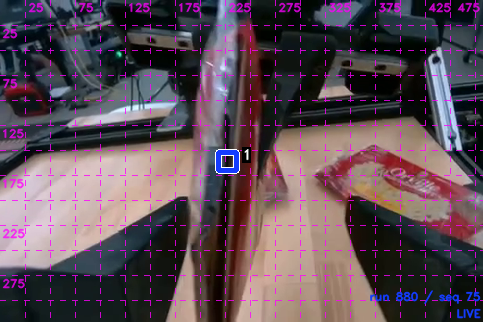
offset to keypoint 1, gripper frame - Left 14 millimetres, then up 32 millimetres, then back 31 millimetres
